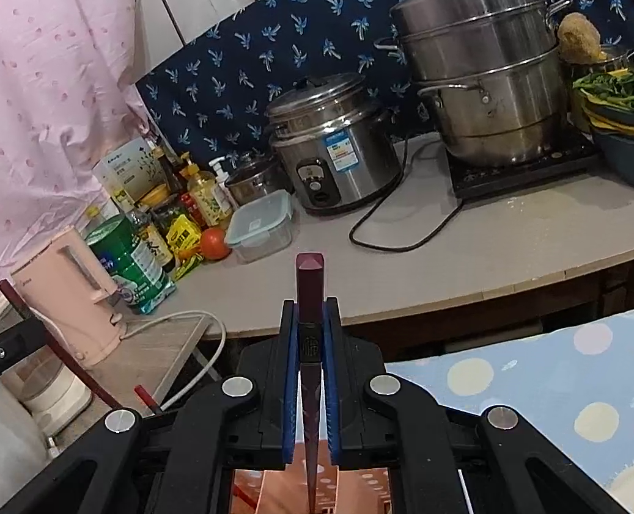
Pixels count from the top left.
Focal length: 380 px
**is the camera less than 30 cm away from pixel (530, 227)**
no

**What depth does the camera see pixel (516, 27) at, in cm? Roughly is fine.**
The camera is 43 cm from pixel (516, 27).

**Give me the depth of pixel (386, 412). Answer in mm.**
Roughly 74 mm from the viewpoint.

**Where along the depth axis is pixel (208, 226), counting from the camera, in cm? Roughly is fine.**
101 cm or so.

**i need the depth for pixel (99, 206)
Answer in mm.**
Looks like 928 mm.

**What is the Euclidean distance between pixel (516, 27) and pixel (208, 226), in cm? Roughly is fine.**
It comes to 87 cm.

